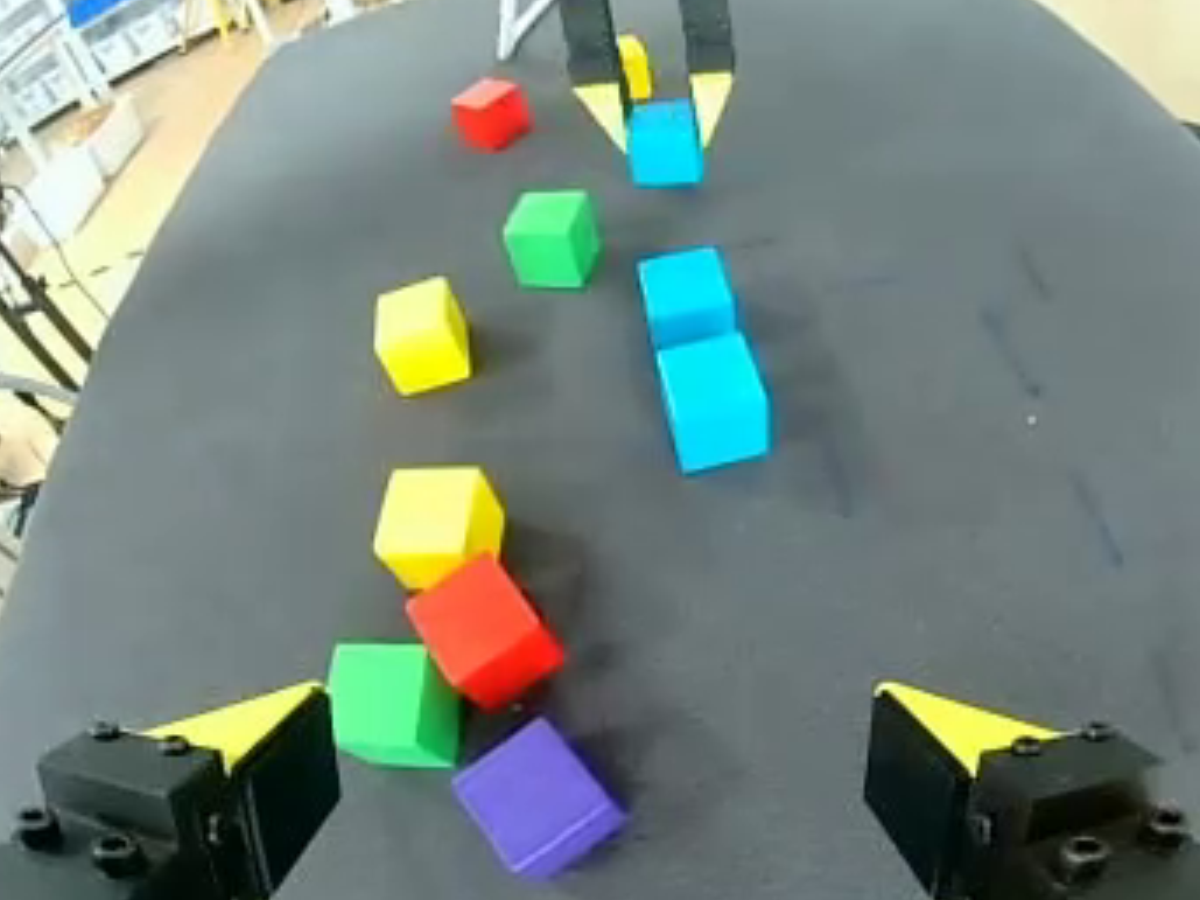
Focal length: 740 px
depth from camera for the yellow cube located at 421,341
Measure in metres. No need to be exact.
=> Roughly 0.27 m.
How much is the width of the green cube located at 554,225 in metres? No need to be exact.
=> 0.04 m, roughly.
What's the yellow cube located at 421,341's width in metres? No need to be exact.
=> Maybe 0.04 m.
What's nearer the camera in this picture, the green cube located at 554,225 or the purple cube located at 530,793?
=> The purple cube, by the look of it.
